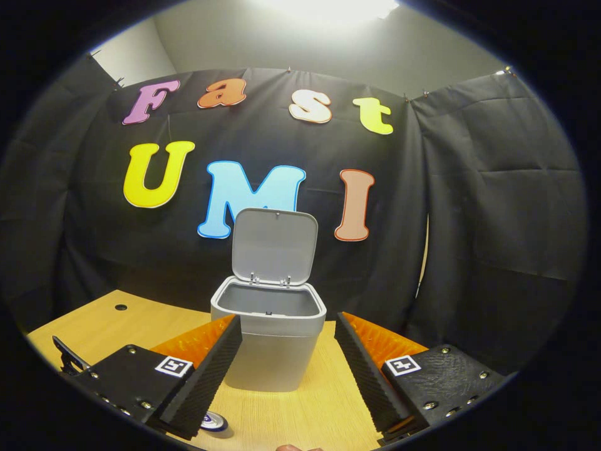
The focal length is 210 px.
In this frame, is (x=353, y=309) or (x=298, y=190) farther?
(x=353, y=309)

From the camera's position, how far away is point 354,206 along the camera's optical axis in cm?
71.9

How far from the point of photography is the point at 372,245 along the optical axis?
0.754 metres

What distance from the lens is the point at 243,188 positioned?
634 mm

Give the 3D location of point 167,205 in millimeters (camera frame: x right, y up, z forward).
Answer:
(-476, 85, 600)

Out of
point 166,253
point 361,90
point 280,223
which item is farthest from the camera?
point 361,90

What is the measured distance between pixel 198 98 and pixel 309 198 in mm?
742

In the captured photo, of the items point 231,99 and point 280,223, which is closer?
point 280,223

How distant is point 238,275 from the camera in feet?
1.454

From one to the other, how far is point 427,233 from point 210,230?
2.702 ft

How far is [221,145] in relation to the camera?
2.106 ft

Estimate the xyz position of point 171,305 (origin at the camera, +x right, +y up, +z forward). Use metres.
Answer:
(-0.532, -0.376, 0.641)

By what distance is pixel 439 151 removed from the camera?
0.663 meters

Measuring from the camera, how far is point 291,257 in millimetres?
453

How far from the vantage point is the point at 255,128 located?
2.192ft

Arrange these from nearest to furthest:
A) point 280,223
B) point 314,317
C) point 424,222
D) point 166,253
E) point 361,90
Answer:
point 314,317 → point 280,223 → point 166,253 → point 424,222 → point 361,90

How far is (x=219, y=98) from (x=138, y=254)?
823 mm

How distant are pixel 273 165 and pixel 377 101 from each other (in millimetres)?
694

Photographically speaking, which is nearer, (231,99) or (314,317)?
(314,317)

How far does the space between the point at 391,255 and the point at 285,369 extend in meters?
0.644

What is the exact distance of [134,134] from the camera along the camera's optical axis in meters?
0.564

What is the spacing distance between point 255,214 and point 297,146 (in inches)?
16.22

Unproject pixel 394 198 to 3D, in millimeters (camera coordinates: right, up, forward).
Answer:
(387, 126, 754)
